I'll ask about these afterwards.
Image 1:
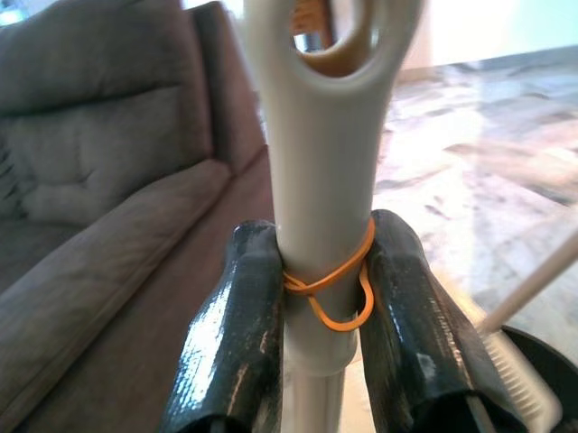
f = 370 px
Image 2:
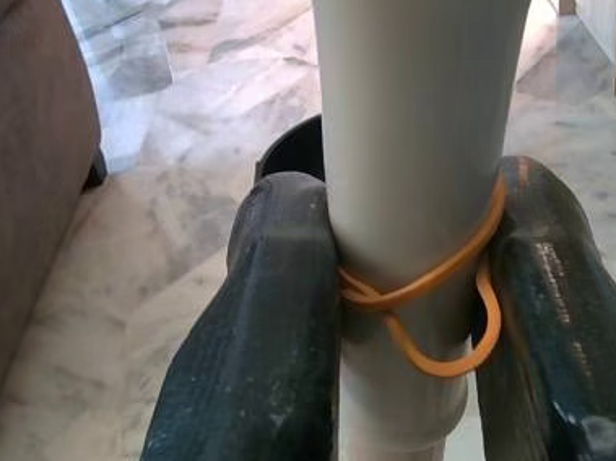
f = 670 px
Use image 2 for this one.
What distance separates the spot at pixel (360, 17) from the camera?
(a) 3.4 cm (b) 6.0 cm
b
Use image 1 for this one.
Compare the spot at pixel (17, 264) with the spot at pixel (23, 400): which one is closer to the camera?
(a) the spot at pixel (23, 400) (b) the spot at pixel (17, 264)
a
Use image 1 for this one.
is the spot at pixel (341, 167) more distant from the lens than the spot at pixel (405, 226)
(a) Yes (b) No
b
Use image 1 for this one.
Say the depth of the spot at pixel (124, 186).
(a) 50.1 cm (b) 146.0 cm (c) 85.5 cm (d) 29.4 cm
c
